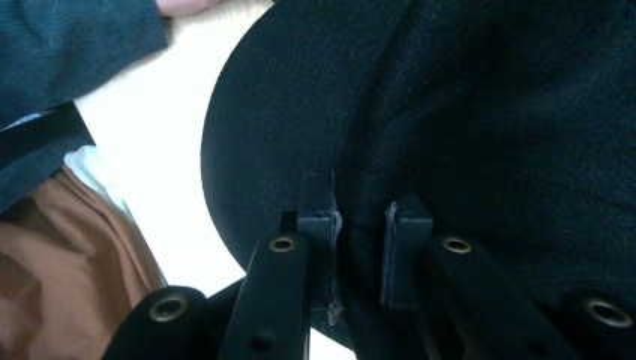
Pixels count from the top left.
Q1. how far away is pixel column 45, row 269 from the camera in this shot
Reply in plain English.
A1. Pixel column 45, row 269 lies at roughly 377 mm from the camera.

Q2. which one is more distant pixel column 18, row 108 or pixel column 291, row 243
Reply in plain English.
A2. Between pixel column 18, row 108 and pixel column 291, row 243, the object deeper in the scene is pixel column 18, row 108.

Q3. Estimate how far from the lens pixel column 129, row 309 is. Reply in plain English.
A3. The depth of pixel column 129, row 309 is 412 mm.

